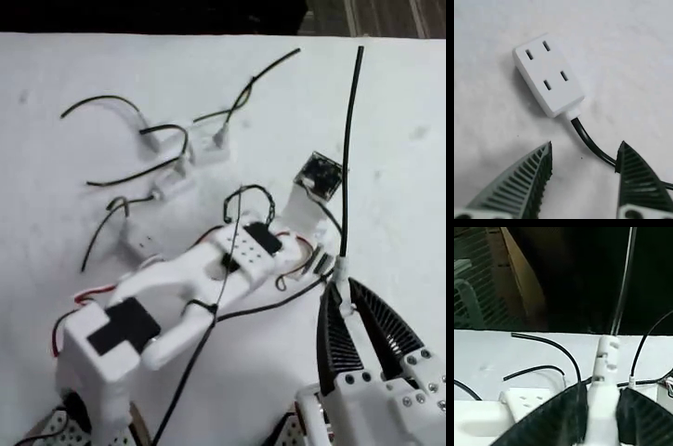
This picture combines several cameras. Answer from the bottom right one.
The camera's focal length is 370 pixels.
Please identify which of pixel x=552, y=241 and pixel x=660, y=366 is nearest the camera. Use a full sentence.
Measured from the camera, the closer of pixel x=552, y=241 and pixel x=660, y=366 is pixel x=660, y=366.
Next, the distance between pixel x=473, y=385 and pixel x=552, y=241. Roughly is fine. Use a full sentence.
The straight-line distance between pixel x=473, y=385 and pixel x=552, y=241 is 39 cm.
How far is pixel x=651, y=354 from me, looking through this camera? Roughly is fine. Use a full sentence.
The camera is separated from pixel x=651, y=354 by 53 cm.
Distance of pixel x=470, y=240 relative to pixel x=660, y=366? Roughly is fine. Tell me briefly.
Straight-line distance, pixel x=660, y=366 to pixel x=470, y=240: 107 cm.
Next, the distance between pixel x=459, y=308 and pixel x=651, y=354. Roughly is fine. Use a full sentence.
Measured in 3D, the distance from pixel x=459, y=308 to pixel x=651, y=354 is 102 cm.
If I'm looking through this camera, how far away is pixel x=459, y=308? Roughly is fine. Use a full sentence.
Pixel x=459, y=308 has a depth from the camera of 140 cm.
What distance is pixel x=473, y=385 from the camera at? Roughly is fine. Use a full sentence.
Measured from the camera, pixel x=473, y=385 is 56 cm away.
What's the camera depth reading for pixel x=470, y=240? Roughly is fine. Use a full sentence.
The distance between the lens and pixel x=470, y=240 is 139 cm.
